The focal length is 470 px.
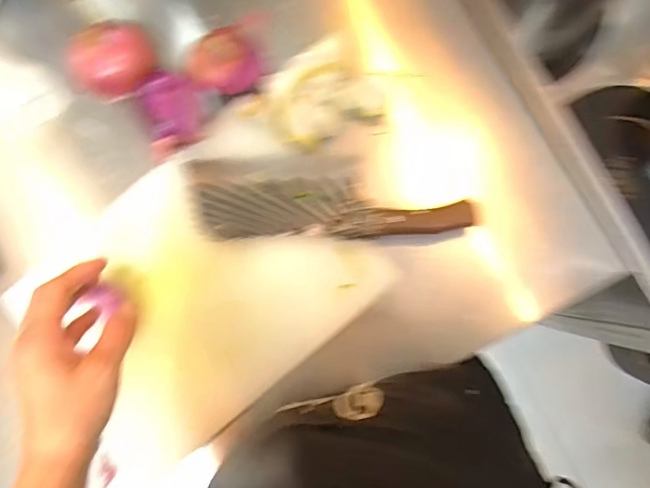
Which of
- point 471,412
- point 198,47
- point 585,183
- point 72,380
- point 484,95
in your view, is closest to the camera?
point 72,380

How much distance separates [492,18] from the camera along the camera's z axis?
1.872 feet

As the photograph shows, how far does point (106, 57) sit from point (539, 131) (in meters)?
0.504

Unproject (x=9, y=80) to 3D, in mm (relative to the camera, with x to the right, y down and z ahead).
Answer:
(-377, -195, 567)

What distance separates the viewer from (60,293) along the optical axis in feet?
1.133

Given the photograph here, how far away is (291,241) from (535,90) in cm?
35.2

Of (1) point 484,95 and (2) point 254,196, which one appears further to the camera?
(1) point 484,95

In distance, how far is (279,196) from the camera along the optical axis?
1.669 feet

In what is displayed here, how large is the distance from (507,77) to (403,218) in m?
0.253

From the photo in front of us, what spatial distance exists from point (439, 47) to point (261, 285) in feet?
1.326

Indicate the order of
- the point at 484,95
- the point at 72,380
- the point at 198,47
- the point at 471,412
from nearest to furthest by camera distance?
the point at 72,380 < the point at 471,412 < the point at 198,47 < the point at 484,95

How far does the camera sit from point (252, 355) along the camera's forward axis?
506mm

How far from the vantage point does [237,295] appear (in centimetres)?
50.4

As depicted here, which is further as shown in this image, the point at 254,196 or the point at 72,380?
the point at 254,196

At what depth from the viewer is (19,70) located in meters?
0.564

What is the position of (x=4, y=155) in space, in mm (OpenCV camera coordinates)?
(-401, -111, 593)

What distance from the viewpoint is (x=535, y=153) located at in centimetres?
59.4

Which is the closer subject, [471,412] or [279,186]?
[471,412]

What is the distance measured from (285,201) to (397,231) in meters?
0.123

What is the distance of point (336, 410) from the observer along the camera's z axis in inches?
15.89

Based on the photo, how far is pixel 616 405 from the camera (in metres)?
1.236

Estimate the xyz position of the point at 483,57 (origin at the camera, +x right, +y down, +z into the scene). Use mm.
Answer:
(200, -235, 597)

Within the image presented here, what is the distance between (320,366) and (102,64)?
41.3 centimetres
